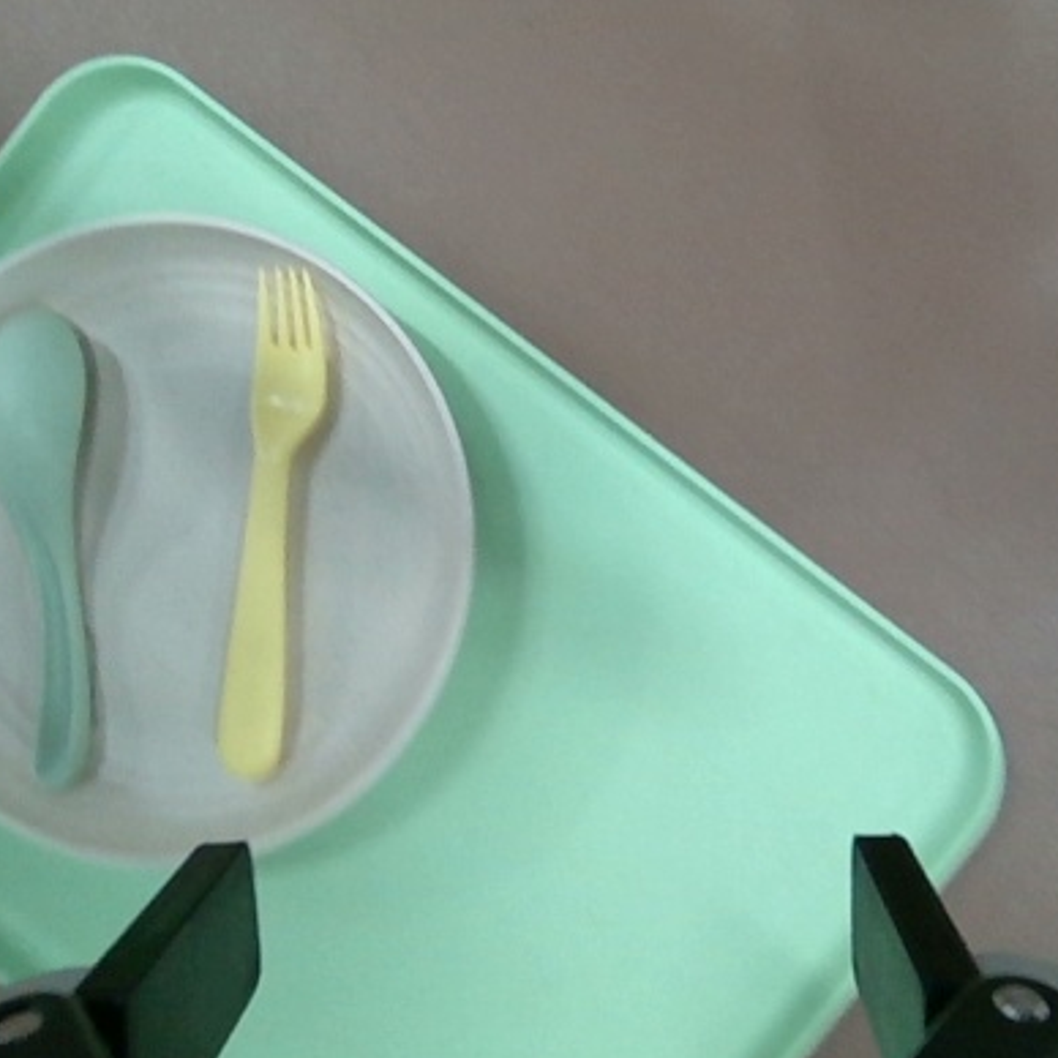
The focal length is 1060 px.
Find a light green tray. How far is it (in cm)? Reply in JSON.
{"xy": [573, 920], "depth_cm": 32.7}
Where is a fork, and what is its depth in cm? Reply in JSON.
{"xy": [295, 374], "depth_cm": 32.6}
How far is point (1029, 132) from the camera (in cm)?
33.0
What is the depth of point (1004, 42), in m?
0.332
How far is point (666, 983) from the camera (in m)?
0.324
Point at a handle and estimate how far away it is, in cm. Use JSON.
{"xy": [252, 702], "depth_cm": 33.0}
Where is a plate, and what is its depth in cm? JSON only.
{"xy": [156, 293], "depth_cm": 33.2}
